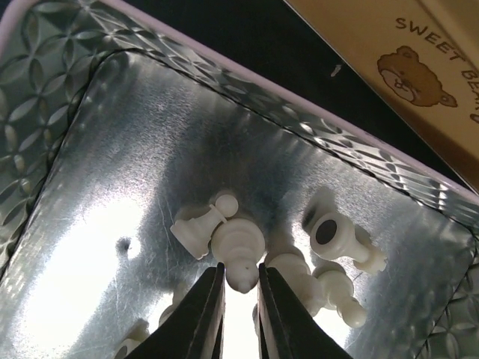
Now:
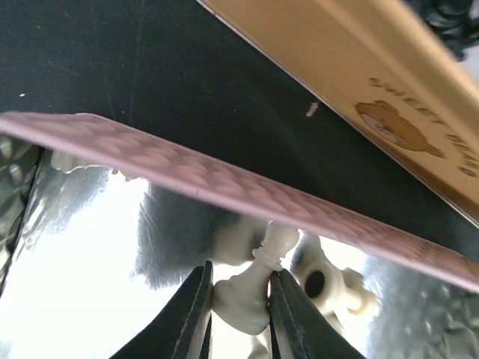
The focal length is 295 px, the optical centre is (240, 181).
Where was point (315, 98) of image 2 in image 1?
[339, 60]
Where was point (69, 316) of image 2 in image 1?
[92, 242]
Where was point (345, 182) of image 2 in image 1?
hidden
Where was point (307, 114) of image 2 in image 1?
[331, 75]
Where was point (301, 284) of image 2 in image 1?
[314, 233]
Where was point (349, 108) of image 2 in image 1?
[372, 65]
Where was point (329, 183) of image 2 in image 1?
hidden
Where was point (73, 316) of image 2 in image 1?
[95, 243]
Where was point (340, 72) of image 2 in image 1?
[369, 20]
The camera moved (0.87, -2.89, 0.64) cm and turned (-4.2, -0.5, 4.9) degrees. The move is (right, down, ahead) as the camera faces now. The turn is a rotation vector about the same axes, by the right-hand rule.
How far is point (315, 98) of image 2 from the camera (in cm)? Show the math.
Match in image 1: (339, 60)
Lens distortion: small
Corrected for the turn = (339, 60) rotated by (4.2, 0.5, -4.9) degrees = (333, 25)
Parallax in y = 25 - 98 = -73 px
Pixels from centre = 25 - 181 = -156 px
Depth = (focal length × move down - pixels from centre × move ahead) / parallax = (295 × (-2.89) - (-156) × 0.64) / (-73) = (-852.55 - (-99.84)) / (-73) = -752.71 / (-73) = 10.3 cm
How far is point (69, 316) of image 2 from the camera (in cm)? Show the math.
Match in image 1: (92, 242)
Lens distortion: small
Corrected for the turn = (92, 242) rotated by (4.2, 0.5, -4.9) degrees = (102, 232)
Parallax in y = 232 - 316 = -84 px
Pixels from centre = 232 - 181 = 51 px
Depth = (focal length × move down - pixels from centre × move ahead) / parallax = (295 × (-2.89) - 51 × 0.64) / (-84) = (-852.55 - 32.64) / (-84) = -885.19 / (-84) = 10.5 cm
